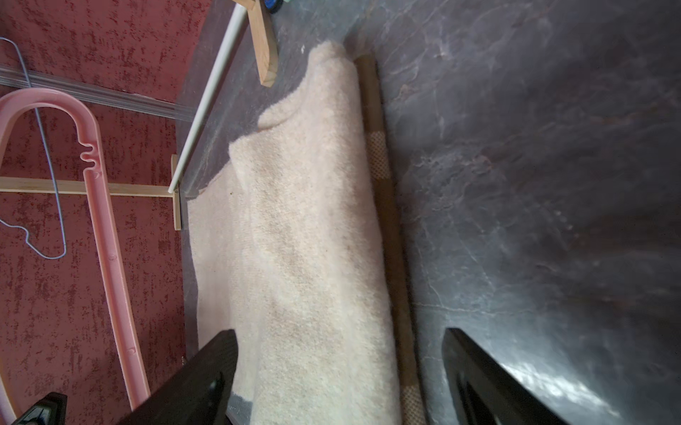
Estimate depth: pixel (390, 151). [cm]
16.7 centimeters

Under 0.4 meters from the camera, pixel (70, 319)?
No

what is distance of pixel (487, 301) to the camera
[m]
0.124 meters

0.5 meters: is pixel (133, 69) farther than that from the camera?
Yes

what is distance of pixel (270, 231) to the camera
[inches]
8.6 inches

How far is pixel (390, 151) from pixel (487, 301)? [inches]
4.0 inches

